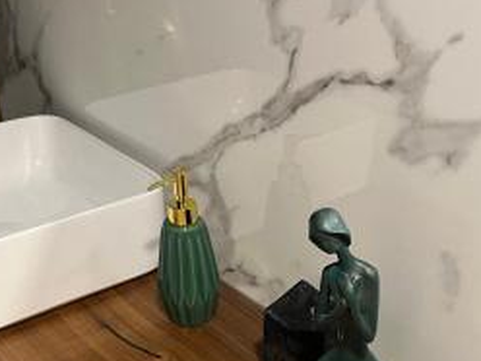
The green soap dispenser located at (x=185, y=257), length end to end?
approx. 18.3 cm
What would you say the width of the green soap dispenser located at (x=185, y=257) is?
approx. 6.4 cm
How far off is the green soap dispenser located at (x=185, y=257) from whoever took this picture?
approx. 132.7 cm
